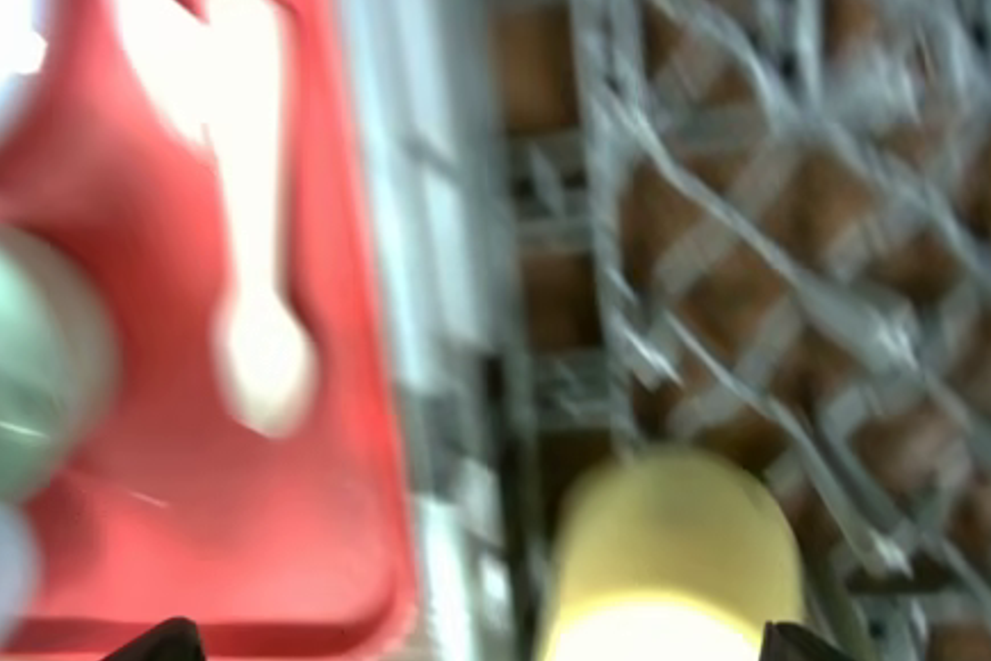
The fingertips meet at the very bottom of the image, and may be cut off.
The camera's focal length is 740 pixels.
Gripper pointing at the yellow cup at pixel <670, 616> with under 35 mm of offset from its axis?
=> no
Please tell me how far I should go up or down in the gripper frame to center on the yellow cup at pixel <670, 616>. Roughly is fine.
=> Move the gripper 54 mm down.
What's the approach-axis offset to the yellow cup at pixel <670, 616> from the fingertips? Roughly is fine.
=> Roughly 68 mm ahead of the tips.
